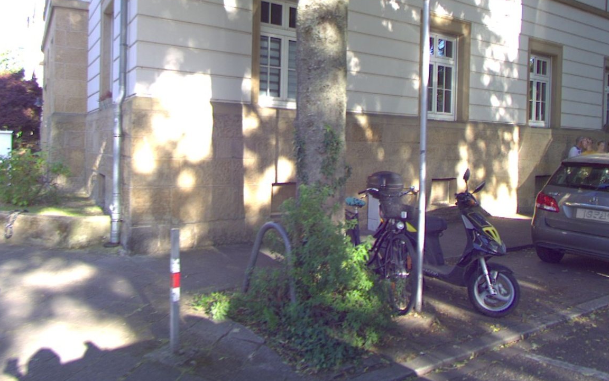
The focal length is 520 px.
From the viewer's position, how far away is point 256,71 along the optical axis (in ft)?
25.2

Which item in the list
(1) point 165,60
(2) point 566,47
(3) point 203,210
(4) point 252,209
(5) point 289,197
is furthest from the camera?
(2) point 566,47

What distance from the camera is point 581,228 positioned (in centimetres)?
701

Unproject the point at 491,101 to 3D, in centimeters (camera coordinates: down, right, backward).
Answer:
(-183, 395, -1145)

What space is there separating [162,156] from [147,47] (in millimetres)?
1390

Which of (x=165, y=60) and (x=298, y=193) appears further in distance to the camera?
(x=165, y=60)

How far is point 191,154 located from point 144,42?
1561mm

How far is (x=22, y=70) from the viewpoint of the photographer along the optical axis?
1973cm

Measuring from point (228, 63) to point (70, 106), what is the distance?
5255 millimetres

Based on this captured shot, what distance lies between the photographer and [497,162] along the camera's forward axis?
1167 centimetres

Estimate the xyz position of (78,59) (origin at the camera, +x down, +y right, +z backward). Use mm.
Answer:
(-2715, -4895, -10833)

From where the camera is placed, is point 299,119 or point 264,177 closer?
point 299,119

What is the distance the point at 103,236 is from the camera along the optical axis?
706 centimetres

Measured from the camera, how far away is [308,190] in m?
4.32

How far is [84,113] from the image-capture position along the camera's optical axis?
10975mm

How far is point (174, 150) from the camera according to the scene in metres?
6.89

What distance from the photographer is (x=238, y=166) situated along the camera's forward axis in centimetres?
757

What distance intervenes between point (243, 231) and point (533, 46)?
8.62 metres

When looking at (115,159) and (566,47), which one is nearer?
(115,159)

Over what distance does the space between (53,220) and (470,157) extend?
8029 mm

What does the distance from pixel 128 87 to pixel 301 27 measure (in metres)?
3.33

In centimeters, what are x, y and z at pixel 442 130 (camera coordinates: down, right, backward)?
(-112, 266, -1042)

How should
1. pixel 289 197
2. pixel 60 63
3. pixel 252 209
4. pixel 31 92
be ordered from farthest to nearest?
pixel 31 92 > pixel 60 63 > pixel 252 209 > pixel 289 197
